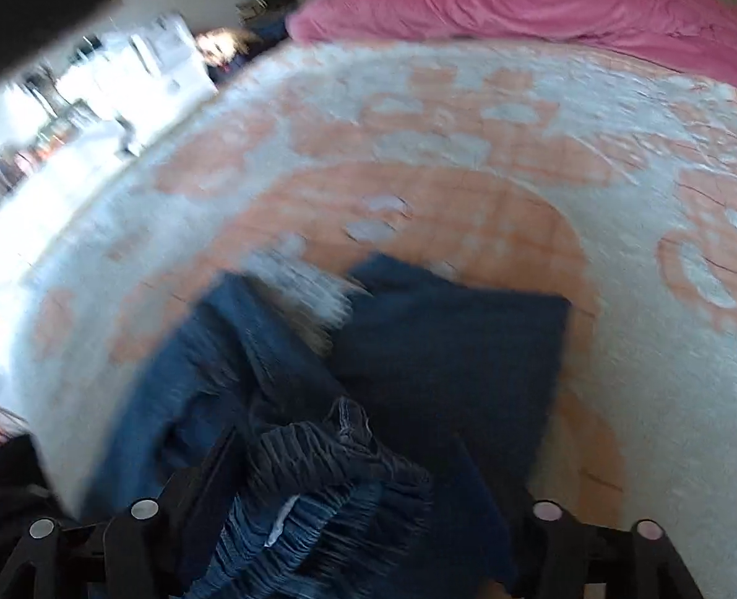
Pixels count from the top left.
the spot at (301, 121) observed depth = 16.6 inches
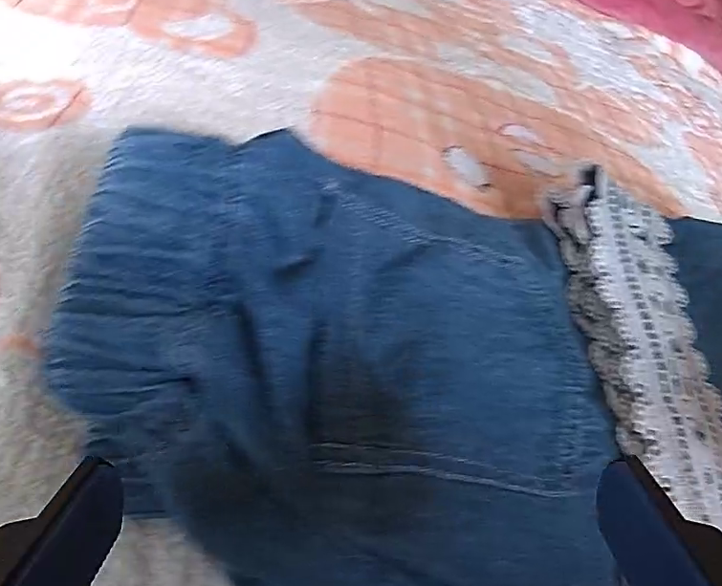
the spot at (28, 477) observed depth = 5.3 inches
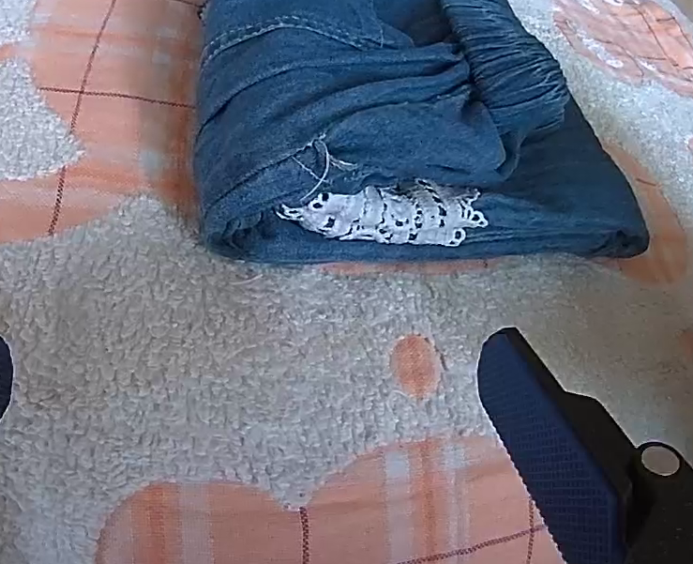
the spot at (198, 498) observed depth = 5.4 inches
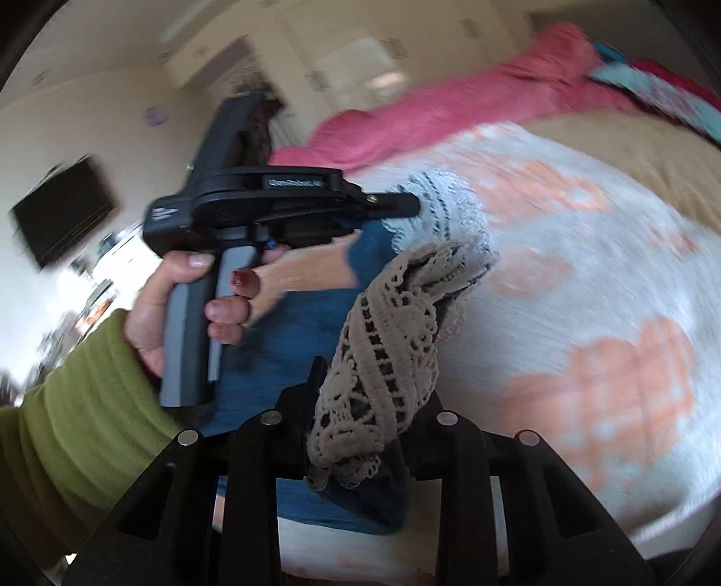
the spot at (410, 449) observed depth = 2.8 inches
